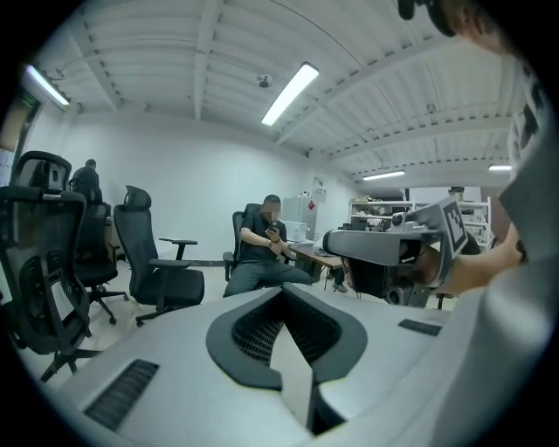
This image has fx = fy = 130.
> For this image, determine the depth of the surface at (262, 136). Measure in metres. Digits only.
2.548
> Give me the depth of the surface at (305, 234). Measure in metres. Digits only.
1.847
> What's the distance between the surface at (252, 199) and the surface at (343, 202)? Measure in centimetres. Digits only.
281.3
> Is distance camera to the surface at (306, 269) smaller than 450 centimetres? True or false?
true
